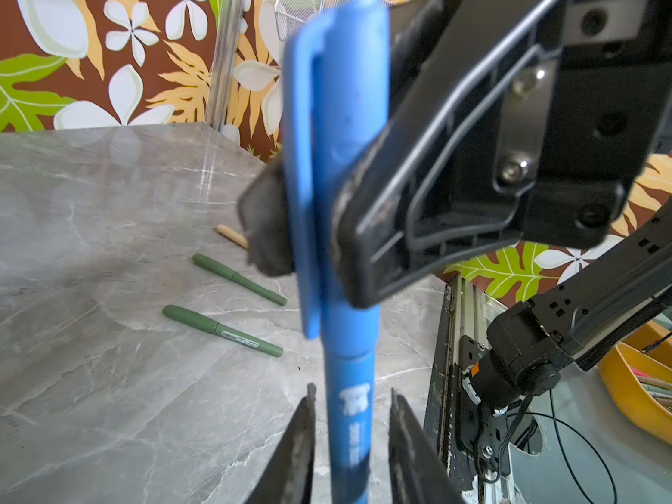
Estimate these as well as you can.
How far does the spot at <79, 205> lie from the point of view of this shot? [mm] Approx. 404 millimetres.
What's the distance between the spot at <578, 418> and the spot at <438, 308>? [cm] Approx. 28.0 centimetres.
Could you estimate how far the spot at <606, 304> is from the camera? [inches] Approx. 11.6 inches.
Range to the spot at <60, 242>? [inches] Approx. 13.9 inches.
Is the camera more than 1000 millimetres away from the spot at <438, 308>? No.
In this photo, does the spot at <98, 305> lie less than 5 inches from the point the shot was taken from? No.
